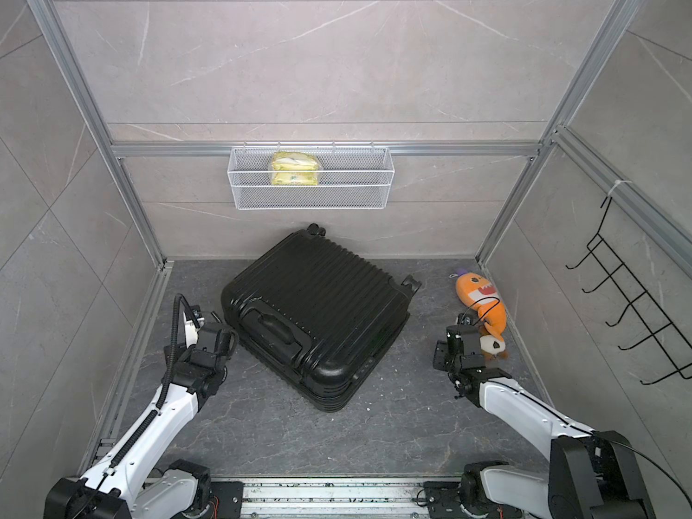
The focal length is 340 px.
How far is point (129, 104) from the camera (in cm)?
85.6
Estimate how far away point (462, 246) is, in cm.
124.1
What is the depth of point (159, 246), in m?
1.223
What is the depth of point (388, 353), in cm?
98.2
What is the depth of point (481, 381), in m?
0.625
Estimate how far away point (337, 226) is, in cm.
118.6
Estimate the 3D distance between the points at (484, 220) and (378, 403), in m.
0.714
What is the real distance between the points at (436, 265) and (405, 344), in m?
0.366
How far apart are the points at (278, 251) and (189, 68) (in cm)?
48.2
